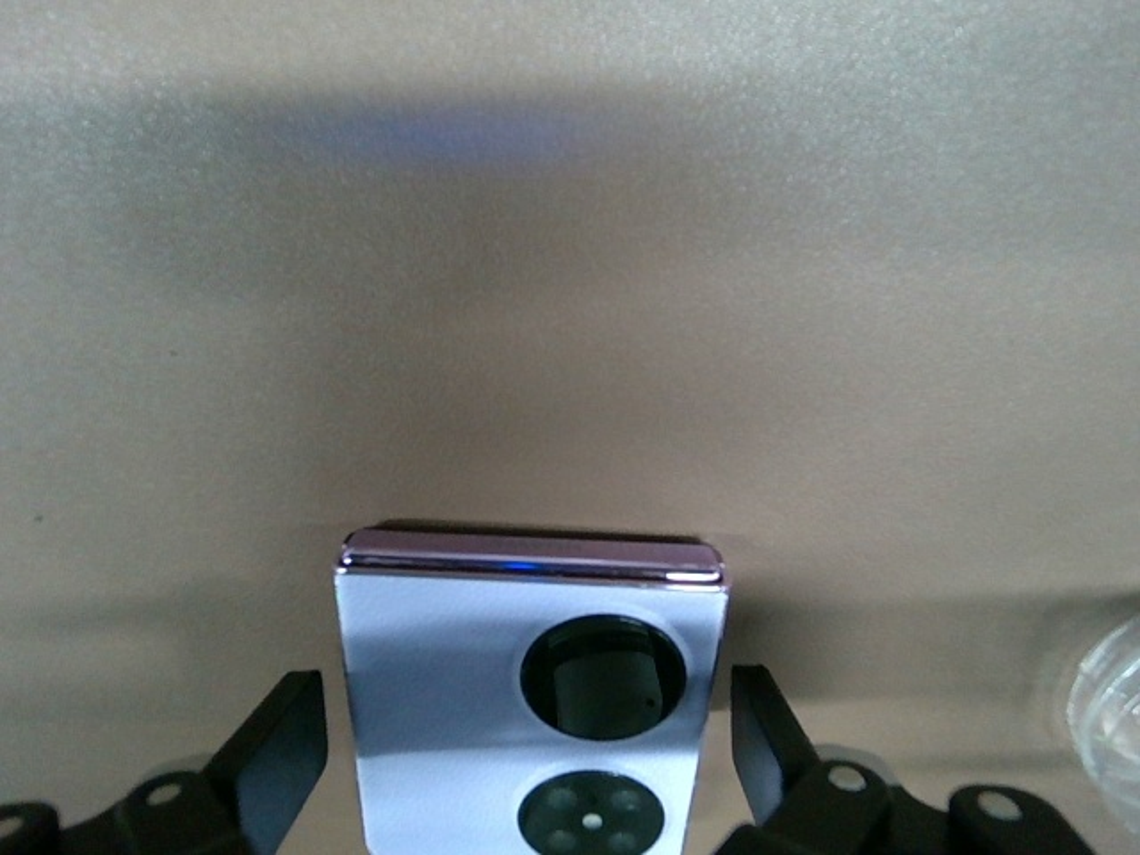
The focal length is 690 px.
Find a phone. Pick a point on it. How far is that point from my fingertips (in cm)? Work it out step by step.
Where the fingertips would meet: pixel (528, 681), depth ~ 16.4 cm
Phone: pixel (528, 667), depth ~ 13.0 cm
Ahead = object depth - fingertip depth = 13.0 - 16.4 = -3.4 cm
Right of the fingertips ~ 0.2 cm
Down from the fingertips ~ -1.5 cm
Distance = sqrt(ahead**2 + right**2 + down**2) = sqrt((-3.4)**2 + 0.2**2 + (-1.5)**2) = 3.7 cm
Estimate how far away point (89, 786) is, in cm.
16.4
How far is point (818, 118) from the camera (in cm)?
10.4
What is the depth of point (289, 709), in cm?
13.2
